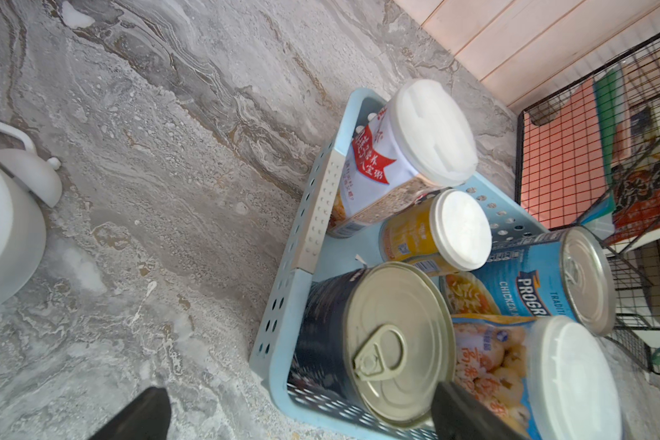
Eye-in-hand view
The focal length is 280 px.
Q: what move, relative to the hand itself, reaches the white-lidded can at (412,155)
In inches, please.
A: Right: 2.4 inches, up: 2.1 inches and forward: 3.7 inches.
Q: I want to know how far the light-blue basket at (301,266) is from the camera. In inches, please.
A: 6.5 inches.
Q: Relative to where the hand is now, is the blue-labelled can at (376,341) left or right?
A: Right.
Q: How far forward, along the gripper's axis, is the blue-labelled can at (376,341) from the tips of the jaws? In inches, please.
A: 1.9 inches.
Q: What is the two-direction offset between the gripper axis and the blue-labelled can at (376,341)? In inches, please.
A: Right: 1.6 inches and down: 1.1 inches.
